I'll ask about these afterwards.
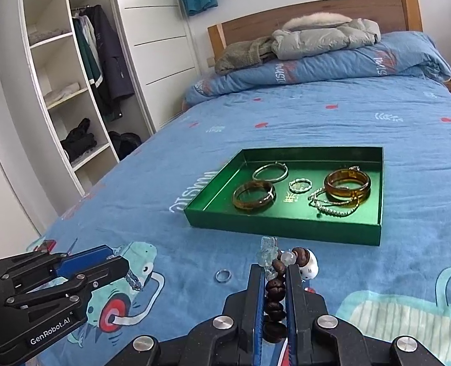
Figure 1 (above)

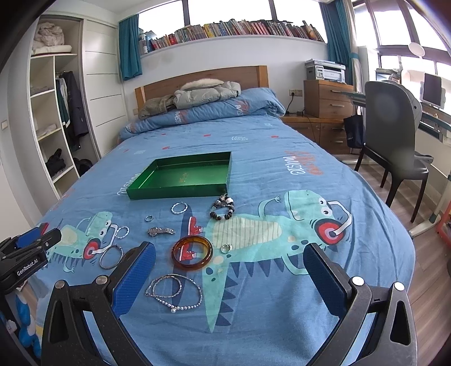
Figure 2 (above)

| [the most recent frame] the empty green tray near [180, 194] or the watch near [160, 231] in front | The watch. |
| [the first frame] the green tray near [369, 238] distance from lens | 10.7in. |
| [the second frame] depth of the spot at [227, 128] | 42.2in. |
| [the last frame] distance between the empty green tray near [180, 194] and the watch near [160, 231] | 4.9in. |
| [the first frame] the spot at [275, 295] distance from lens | 4.3in. |
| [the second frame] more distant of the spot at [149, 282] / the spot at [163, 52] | The spot at [163, 52]. |
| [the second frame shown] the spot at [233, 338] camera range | 6.9in. |
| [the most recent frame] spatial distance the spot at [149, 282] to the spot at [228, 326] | 6.1in. |
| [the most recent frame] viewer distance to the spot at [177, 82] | 64.5in. |
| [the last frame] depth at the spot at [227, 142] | 31.7in. |
